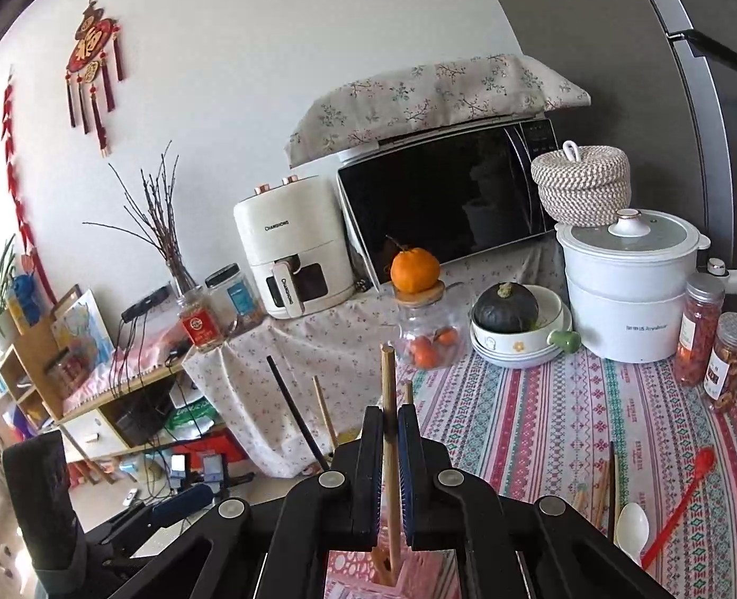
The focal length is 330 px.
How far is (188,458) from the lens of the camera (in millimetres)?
838

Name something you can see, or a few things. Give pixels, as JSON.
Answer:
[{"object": "wooden chopstick", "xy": [389, 436]}]

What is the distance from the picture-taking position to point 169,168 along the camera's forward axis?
0.81m

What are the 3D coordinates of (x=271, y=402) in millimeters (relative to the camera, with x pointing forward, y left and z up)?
(737, 237, -244)

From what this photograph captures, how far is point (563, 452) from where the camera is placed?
294mm

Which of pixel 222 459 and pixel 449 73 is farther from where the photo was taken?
pixel 222 459

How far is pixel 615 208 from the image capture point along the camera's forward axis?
0.36 metres

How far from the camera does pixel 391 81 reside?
0.48 metres

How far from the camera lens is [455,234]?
23.94 inches

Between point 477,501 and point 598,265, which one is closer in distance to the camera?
point 477,501

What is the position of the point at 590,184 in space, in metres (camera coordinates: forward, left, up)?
(0.346, -0.292, 0.165)

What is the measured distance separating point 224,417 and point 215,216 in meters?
0.57

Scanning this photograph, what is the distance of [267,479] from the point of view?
2.671ft

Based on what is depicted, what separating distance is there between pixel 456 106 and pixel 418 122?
0.269 feet

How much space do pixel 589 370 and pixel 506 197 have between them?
36.5 cm

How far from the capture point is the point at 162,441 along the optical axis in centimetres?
81.8

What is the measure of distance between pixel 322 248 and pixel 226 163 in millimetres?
454

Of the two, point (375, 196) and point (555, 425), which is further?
point (375, 196)
